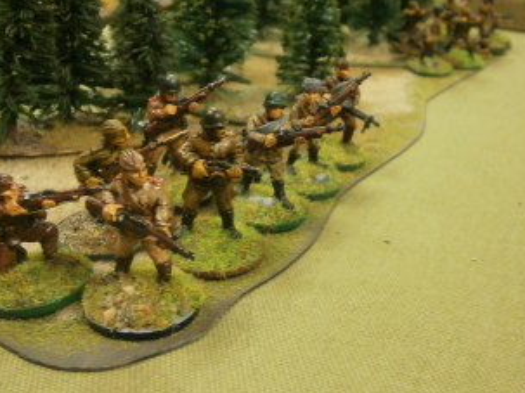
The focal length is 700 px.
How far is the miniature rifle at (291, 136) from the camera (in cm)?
20.0
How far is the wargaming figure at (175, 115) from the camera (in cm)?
20.8
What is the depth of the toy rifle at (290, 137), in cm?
20.0
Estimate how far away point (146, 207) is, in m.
0.141
